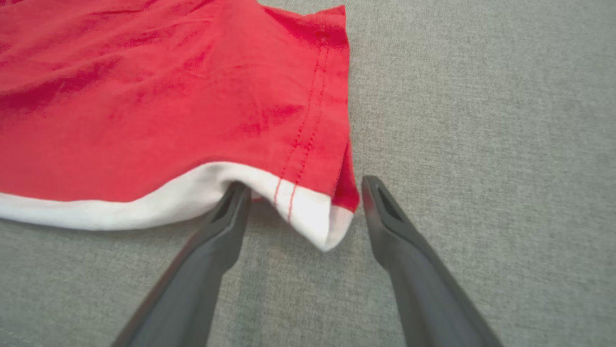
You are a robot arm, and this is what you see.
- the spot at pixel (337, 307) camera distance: 4.0 inches
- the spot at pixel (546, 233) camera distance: 4.1 inches
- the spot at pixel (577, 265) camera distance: 3.9 inches
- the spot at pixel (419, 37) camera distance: 6.4 inches
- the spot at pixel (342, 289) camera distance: 4.0 inches
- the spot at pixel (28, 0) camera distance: 6.5 inches
